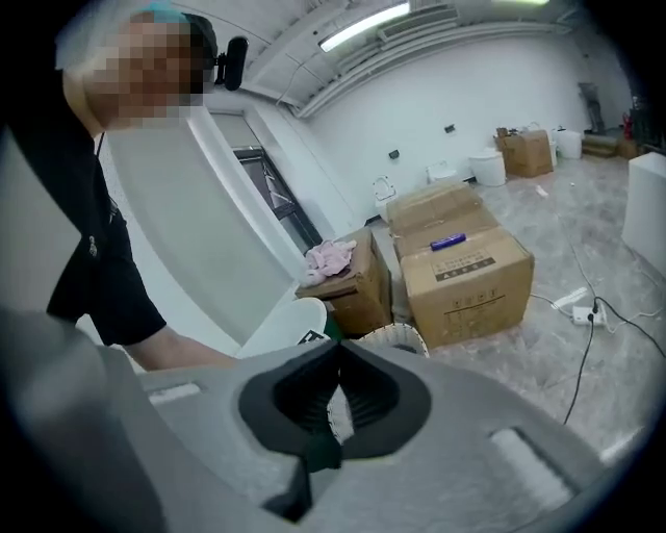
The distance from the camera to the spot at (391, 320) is 106 cm.
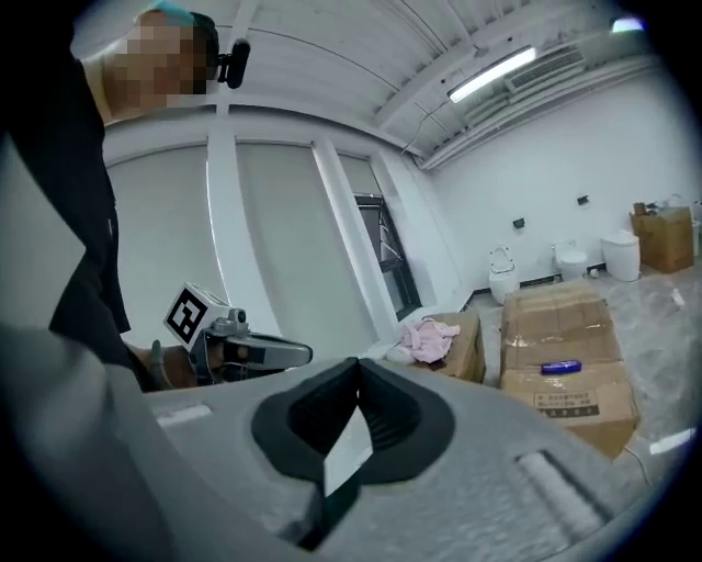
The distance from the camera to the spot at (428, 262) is 197 cm.
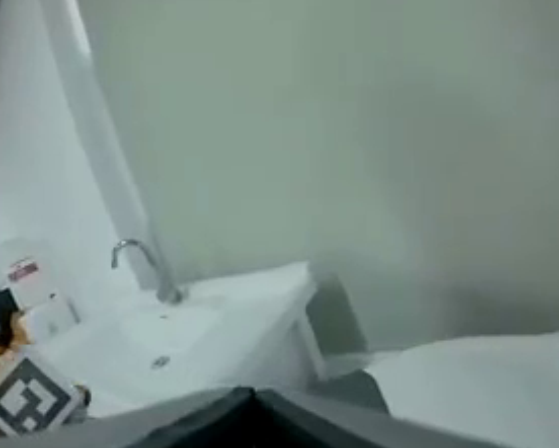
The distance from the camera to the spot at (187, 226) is 117 cm.
